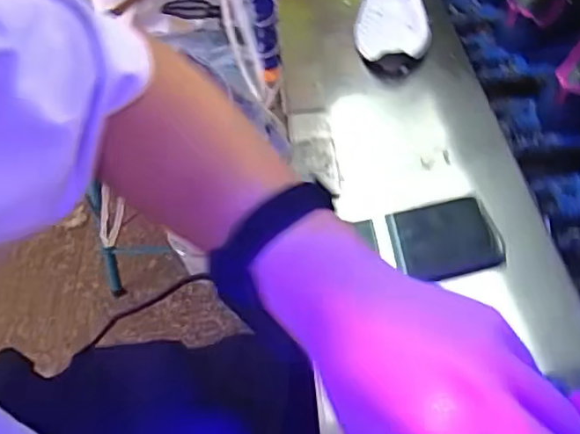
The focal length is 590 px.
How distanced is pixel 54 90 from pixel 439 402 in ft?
0.780

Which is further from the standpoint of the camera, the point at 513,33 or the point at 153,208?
the point at 513,33

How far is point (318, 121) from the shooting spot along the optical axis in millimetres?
700

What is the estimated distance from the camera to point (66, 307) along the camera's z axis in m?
1.504

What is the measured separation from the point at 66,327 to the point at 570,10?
1.281 metres

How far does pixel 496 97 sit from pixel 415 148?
8.50 inches

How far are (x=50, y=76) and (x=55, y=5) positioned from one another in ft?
0.166

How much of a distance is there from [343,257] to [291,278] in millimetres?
29

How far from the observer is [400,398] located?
0.828 feet

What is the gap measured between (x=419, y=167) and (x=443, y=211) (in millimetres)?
79

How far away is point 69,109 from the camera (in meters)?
0.318

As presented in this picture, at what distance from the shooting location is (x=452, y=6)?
2.999ft

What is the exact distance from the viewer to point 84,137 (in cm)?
33.3

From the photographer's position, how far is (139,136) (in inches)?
13.43

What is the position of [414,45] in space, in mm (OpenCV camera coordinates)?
(164, -227, 735)

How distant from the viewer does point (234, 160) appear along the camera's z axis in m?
0.330

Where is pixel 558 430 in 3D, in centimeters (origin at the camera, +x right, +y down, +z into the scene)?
(11.3, 8.7, 24.7)

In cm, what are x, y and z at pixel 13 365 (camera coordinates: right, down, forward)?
(-25.3, 13.2, 62.4)

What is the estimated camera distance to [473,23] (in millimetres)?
892
